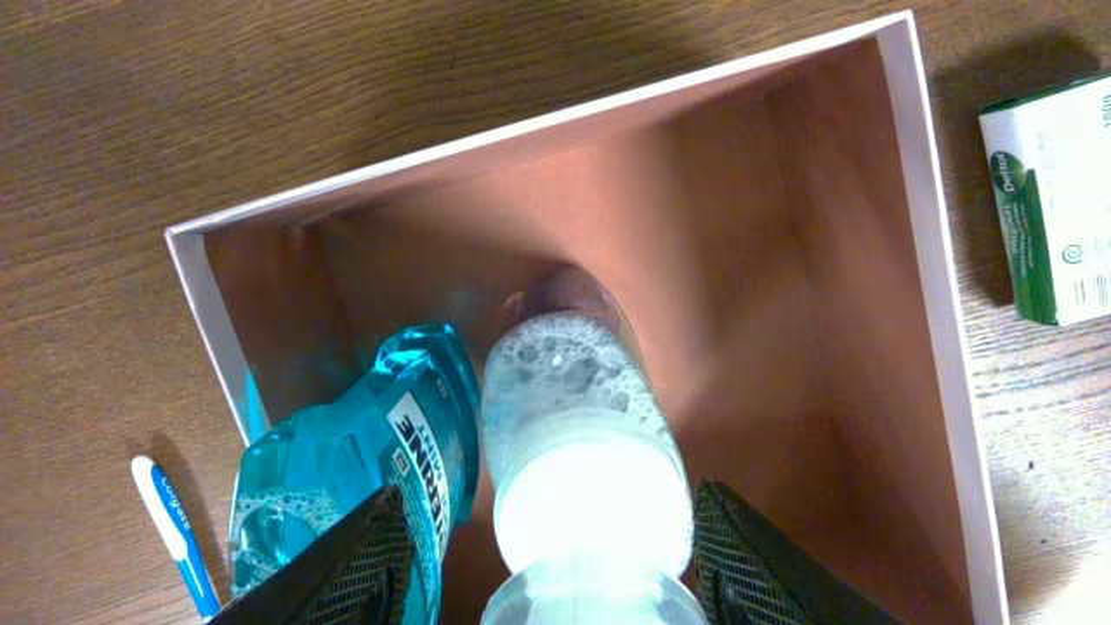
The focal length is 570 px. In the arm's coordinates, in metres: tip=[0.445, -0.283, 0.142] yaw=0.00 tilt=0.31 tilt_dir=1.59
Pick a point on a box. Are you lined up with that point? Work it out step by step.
Box: pixel (1047, 129)
Going straight down, the gripper lands at: (552, 513)
Error right in the picture ≈ 0.174 m
Error up in the picture ≈ 0.086 m
Picture right, in the arm's axes = (cos(yaw), sin(yaw)) = (cos(0.00), sin(0.00)) = (1.000, 0.000)
Picture up, in the arm's axes = (-sin(yaw), cos(yaw)) = (0.000, 1.000)
Move = error right · picture right + error up · picture up = 0.174 · (1.000, 0.000) + 0.086 · (0.000, 1.000) = (0.174, 0.086) m
Goal = tip + move = (0.445, -0.283) + (0.174, 0.086) = (0.619, -0.197) m
Length of the move = √(0.174² + 0.086²) = 0.194 m
Lined up (within 0.02 m)? 0.194 ≥ 0.02, so no
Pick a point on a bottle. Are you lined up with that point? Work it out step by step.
Bottle: pixel (360, 443)
Going straight down, the gripper lands at: (552, 513)
Error right in the picture ≈ -0.042 m
Error up in the picture ≈ 0.001 m
Picture right, in the arm's axes = (cos(yaw), sin(yaw)) = (cos(0.00), sin(0.00)) = (1.000, 0.000)
Picture up, in the arm's axes = (-sin(yaw), cos(yaw)) = (0.000, 1.000)
Move = error right · picture right + error up · picture up = -0.042 · (1.000, 0.000) + 0.001 · (0.000, 1.000) = (-0.042, 0.001) m
Goal = tip + move = (0.445, -0.283) + (-0.042, 0.001) = (0.403, -0.282) m
Length of the move = √((-0.042)² + 0.001²) = 0.042 m
Lined up (within 0.02 m)? 0.042 ≥ 0.02, so no
